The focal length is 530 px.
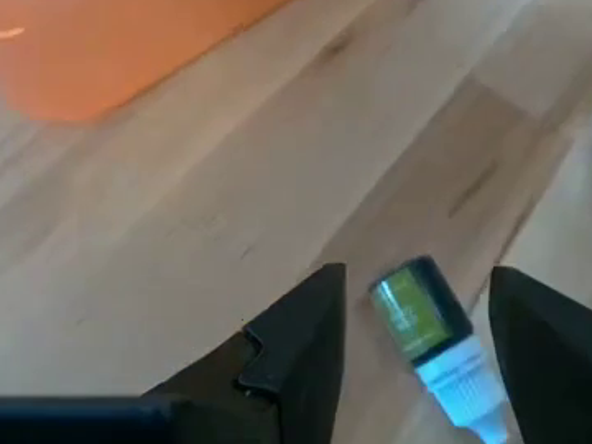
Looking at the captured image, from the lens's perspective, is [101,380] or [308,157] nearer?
[101,380]

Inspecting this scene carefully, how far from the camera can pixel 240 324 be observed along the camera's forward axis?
0.142 metres

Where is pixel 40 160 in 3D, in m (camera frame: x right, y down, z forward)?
(-0.069, -0.017, 0.156)

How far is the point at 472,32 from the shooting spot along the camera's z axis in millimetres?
187

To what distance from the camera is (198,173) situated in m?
0.158

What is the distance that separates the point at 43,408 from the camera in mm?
37

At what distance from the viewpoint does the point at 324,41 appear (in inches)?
7.06

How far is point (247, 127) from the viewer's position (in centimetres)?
16.5

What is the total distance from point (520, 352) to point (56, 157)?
13.1cm

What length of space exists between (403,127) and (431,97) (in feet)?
0.054

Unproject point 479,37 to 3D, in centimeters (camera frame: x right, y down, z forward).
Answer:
(6.7, -6.8, 18.6)

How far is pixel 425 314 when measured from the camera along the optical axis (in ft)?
0.420

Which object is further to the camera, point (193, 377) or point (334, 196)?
point (334, 196)

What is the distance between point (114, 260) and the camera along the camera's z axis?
0.147 meters

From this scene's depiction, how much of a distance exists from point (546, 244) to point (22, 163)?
15.2 cm

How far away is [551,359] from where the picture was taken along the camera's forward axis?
0.075 meters

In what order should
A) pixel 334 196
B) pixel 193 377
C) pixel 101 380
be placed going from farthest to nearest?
pixel 334 196 > pixel 101 380 > pixel 193 377

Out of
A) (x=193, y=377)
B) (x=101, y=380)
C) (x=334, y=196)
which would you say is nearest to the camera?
(x=193, y=377)

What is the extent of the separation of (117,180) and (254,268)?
0.045 meters

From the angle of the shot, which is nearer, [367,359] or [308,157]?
[367,359]

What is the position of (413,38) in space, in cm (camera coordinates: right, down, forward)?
(4.2, -6.5, 18.3)

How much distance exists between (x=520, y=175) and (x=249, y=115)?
8.8cm

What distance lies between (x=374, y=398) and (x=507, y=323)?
5.5 cm
